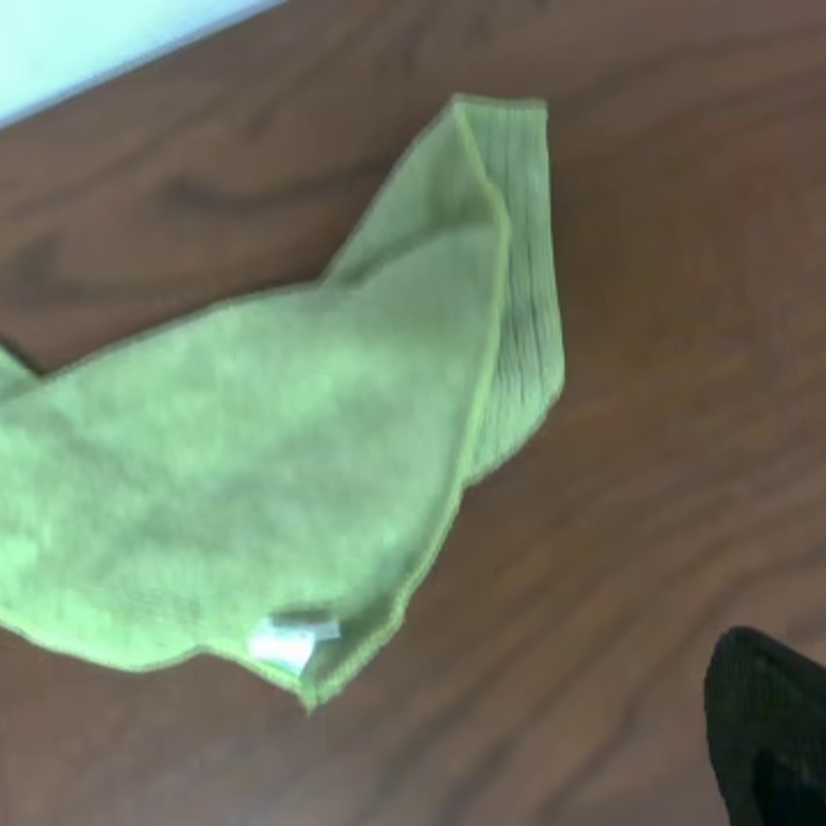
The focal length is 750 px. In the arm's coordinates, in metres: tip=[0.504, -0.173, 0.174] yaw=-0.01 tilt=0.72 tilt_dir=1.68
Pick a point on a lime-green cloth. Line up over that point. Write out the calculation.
Lime-green cloth: at (186, 492)
Spot straight below the gripper: (396, 648)
Offset right in the picture ≈ -0.074 m
Offset up in the picture ≈ 0.054 m
Picture right, in the arm's axes = (cos(yaw), sin(yaw)) = (cos(-0.01), sin(-0.01)) = (1.000, -0.010)
Picture up, in the arm's axes = (-sin(yaw), cos(yaw)) = (0.010, 1.000)
Move = offset right × picture right + offset up × picture up = -0.074 × (1.000, -0.010) + 0.054 × (0.010, 1.000) = (-0.073, 0.055) m
New position = tip + move = (0.504, -0.173) + (-0.073, 0.055) = (0.431, -0.118) m
Length of the move = √((-0.073)² + 0.055²) = 0.091 m
Lined up already (within 0.02 m)? 0.091 ≥ 0.02, so no
